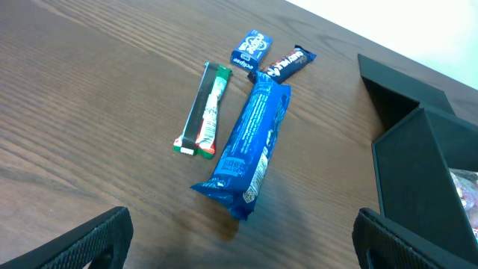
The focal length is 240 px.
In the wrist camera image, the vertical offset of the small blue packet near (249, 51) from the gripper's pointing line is 2.8 cm up.
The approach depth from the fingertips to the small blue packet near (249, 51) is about 28.0 cm.
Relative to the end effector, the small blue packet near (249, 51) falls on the right.
